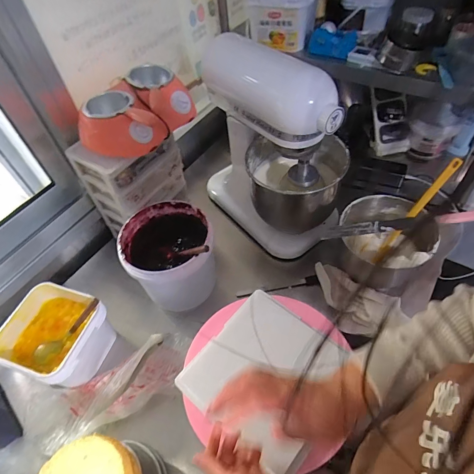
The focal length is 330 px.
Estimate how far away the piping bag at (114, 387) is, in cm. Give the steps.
Edges: (41, 440), (188, 343)
Physical size ≈ 35.3 cm
Size in pixels = √((188 − 41)² + (440 − 343)²) = 176 px
Depth = focal length × physical size ÷ size in pixels = 330 × 35.3 ÷ 176 = 66.2 cm
